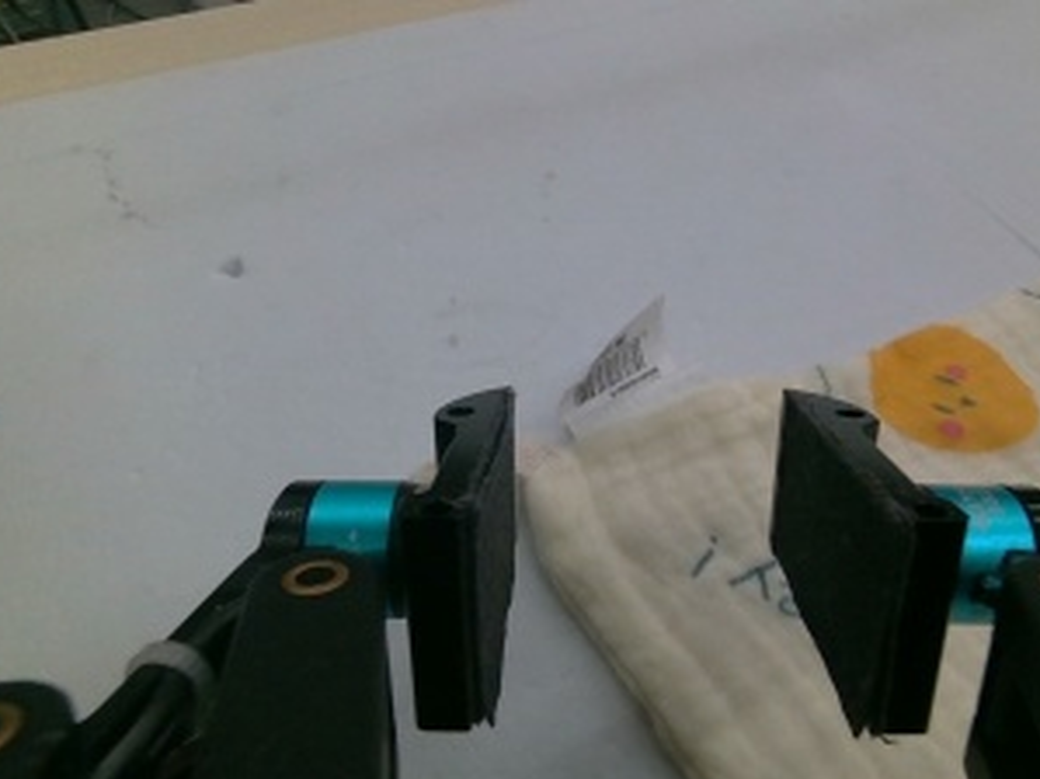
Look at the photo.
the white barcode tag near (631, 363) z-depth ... 0.169 m.
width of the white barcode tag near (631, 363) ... 0.014 m.
